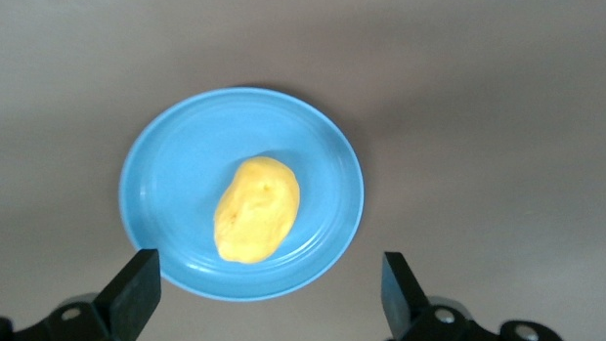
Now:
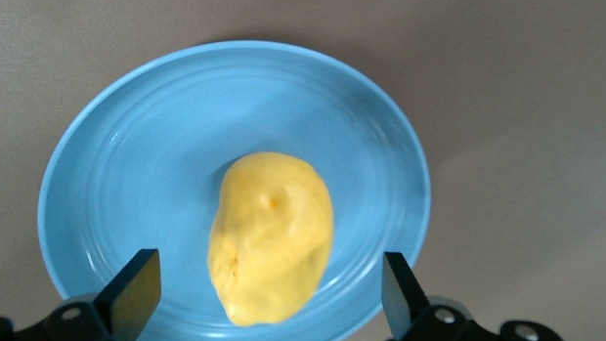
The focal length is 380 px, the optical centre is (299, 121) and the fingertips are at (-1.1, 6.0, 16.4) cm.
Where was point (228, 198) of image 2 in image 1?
[240, 178]
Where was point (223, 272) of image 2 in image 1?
[225, 220]
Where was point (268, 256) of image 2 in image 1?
[255, 217]
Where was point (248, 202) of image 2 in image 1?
[252, 183]
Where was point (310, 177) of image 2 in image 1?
[291, 179]
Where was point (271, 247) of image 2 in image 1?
[258, 212]
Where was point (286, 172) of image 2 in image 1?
[278, 172]
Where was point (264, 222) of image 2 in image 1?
[258, 197]
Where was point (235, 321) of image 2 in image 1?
[221, 254]
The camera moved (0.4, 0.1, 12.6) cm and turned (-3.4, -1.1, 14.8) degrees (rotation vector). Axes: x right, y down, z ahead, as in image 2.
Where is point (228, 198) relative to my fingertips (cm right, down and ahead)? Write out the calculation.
Match in image 1: (240, 178)
Lens distortion: small
With the camera's turn undone = (240, 178) rotated by (3.4, 1.1, -14.8) degrees = (261, 167)
Shift in x = 261 − 228 = 33 px
Pixels from centre = 261 − 299 = -38 px
Depth = (focal length × move right − pixels from centre × move ahead) / shift = (380 × 0.4 − (-38) × 12.6) / 33 = (152 − (-478.8)) / 33 = 630.8 / 33 = 19.1 cm
Right of the camera = (x − centre x) × depth / focal length = (228 − 299) × 19.1 / 380 = -3.6 cm
Down from the camera = (y − centre y) × depth / focal length = (198 − 121) × 19.1 / 380 = 3.9 cm
From the fingertips = (right, down, depth) − fingertips = (-3.6, 3.9, 19.1) − (-1.1, 6.0, 16.4) = (-2.5, -2.1, 2.7) cm
Between the fingers? no
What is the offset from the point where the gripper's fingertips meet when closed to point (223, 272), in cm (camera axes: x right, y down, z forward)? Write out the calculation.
Match in image 1: (225, 220)
Lens distortion: small
With the camera's turn undone = (225, 220) rotated by (3.4, 1.1, -14.8) degrees = (258, 211)
Shift in y = 211 − 272 = -61 px
Pixels from centre = 211 − 121 = 90 px
Depth = (focal length × move down − pixels from centre × move ahead) / shift = (380 × 0.1 − 90 × 12.6) / (-61) = (38 − 1134) / (-61) = -1096 / (-61) = 18.0 cm
Right of the camera = (x − centre x) × depth / focal length = (223 − 299) × 18.0 / 380 = -3.6 cm
Down from the camera = (y − centre y) × depth / focal length = (272 − 121) × 18.0 / 380 = 7.2 cm
From the fingertips = (right, down, depth) − fingertips = (-3.6, 7.2, 18.0) − (-1.1, 6.0, 16.4) = (-2.5, 1.2, 1.6) cm
Between the fingers? maybe
